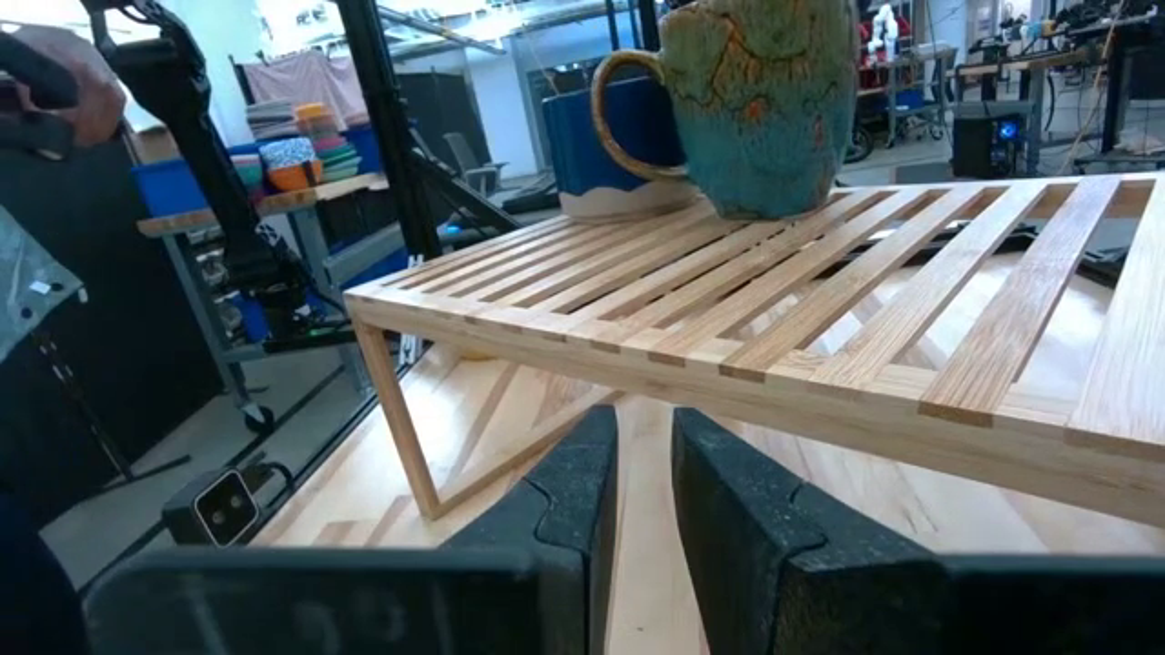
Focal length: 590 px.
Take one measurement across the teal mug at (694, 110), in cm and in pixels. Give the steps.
Actual span: about 15.4 cm
Edge pixels: (592, 110), (852, 110)
Apparent span = 852 - 592 = 260 px
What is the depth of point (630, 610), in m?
0.318
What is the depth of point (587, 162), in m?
0.408
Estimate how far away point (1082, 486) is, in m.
0.123
